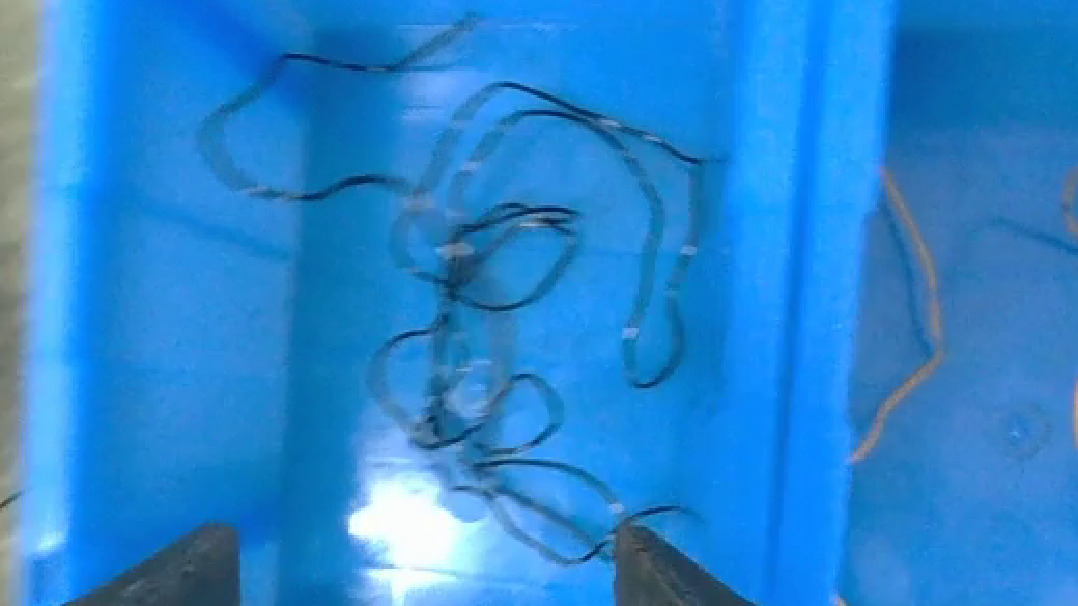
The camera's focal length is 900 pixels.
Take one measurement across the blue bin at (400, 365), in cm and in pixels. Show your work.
Real span ≈ 16.2 cm
Opposite edges: (27, 344), (845, 391)
Span in pixels = √((845 − 27)² + (391 − 344)²) = 819 px
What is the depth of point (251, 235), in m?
0.259
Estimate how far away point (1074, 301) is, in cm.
24.0
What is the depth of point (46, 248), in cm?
18.8
